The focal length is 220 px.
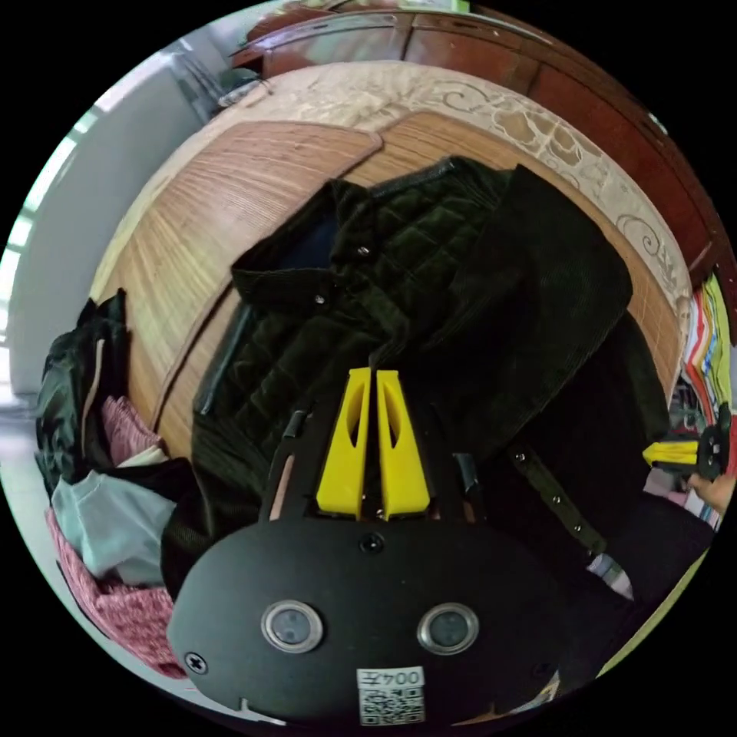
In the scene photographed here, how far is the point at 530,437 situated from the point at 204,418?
33.6cm

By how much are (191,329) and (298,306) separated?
166 mm

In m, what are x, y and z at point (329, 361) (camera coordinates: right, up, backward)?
(-0.039, 0.012, -0.195)

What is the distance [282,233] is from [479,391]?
25.4cm

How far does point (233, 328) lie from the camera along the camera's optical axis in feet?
0.669

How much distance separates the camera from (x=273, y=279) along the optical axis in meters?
0.181

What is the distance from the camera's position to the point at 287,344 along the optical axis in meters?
0.198

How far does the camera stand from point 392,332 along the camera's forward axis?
0.608 ft

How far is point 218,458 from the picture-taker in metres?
0.201

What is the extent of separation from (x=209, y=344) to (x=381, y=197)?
0.265 metres

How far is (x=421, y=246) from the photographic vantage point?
191mm

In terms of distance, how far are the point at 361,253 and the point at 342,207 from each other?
0.205ft

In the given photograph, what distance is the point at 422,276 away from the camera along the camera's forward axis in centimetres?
19.0

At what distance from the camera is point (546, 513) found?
0.526 ft

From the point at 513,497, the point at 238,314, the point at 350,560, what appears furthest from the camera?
the point at 238,314

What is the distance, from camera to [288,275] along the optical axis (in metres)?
0.182

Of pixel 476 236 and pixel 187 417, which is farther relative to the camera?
pixel 187 417

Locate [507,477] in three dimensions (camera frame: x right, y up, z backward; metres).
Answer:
(0.129, -0.098, -0.169)

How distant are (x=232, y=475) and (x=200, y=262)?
0.941 feet

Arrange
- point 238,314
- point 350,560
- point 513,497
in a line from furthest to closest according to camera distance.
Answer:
1. point 238,314
2. point 513,497
3. point 350,560

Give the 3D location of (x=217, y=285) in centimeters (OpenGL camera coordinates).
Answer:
(-19.3, 11.2, -21.5)

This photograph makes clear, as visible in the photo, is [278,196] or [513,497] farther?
[278,196]
